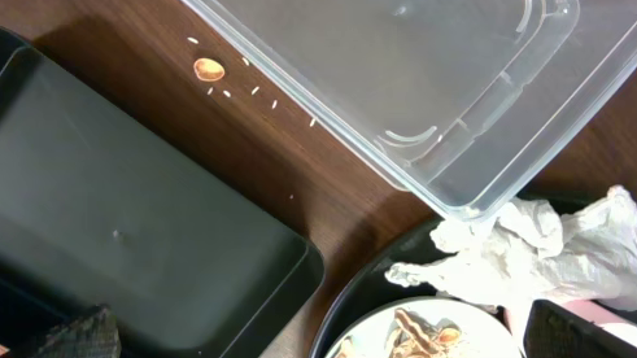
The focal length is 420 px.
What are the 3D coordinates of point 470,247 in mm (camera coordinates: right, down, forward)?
(115, 52, 317)

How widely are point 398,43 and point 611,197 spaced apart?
0.651 ft

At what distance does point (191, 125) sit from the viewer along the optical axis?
0.307 m

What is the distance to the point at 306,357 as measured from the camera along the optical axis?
363mm

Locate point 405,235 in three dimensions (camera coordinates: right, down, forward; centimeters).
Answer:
(6.7, 4.3, 32.4)

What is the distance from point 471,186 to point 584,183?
158 mm

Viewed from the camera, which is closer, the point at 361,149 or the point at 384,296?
the point at 361,149

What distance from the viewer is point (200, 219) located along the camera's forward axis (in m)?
0.324

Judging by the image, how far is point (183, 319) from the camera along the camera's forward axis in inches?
13.56

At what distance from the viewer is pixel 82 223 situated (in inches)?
12.50

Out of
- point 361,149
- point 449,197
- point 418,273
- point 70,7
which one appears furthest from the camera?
point 418,273

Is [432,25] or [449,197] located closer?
[449,197]

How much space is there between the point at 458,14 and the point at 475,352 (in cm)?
27.9

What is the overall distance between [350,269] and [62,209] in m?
0.224

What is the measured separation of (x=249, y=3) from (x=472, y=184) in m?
0.190

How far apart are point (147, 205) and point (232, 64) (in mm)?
123

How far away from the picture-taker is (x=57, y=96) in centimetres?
29.3

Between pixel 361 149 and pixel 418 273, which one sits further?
pixel 418 273

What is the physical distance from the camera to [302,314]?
0.353 meters

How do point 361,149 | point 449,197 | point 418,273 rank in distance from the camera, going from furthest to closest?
point 418,273 → point 449,197 → point 361,149

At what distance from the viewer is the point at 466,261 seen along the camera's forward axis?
31.7cm

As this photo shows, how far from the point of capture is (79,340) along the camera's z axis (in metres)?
0.082

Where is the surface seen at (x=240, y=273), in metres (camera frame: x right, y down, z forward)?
(-0.062, 0.075, 0.338)
